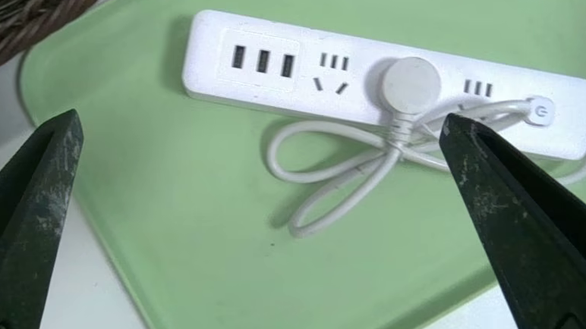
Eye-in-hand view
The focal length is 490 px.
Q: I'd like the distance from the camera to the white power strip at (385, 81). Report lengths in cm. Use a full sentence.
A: In camera coordinates, the white power strip at (385, 81) has a depth of 27.4cm.
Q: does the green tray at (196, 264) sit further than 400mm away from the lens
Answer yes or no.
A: No
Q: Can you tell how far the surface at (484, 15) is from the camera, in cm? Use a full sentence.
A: Measured from the camera, the surface at (484, 15) is 32.8cm away.
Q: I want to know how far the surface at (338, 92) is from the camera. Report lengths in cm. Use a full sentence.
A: The camera is separated from the surface at (338, 92) by 28.3cm.
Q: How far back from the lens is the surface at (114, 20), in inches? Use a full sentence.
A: The surface at (114, 20) appears at a camera distance of 11.6in.
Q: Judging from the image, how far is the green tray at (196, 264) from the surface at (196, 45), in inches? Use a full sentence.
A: The green tray at (196, 264) and the surface at (196, 45) are 5.3in apart.
